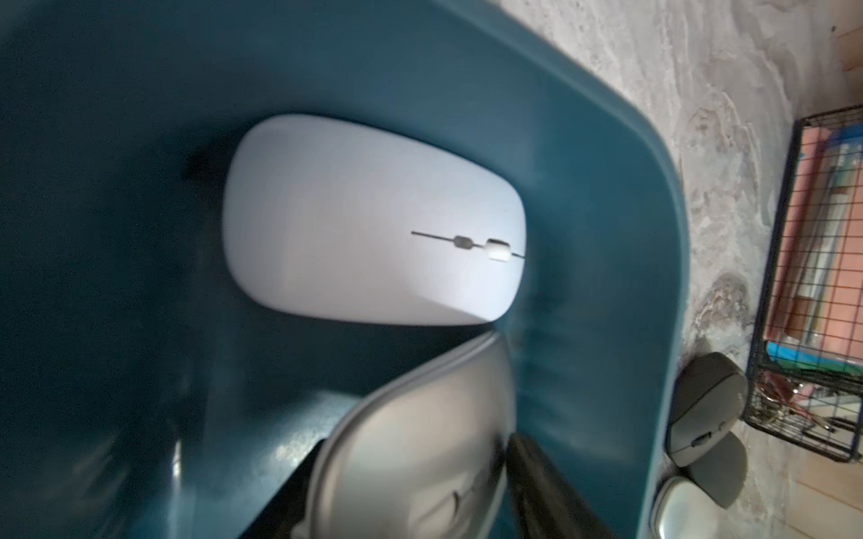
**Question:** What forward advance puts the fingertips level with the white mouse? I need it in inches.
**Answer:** 1.0

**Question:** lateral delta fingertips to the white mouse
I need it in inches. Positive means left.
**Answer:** 0.6

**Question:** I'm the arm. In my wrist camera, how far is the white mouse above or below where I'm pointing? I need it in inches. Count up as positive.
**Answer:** 2.3

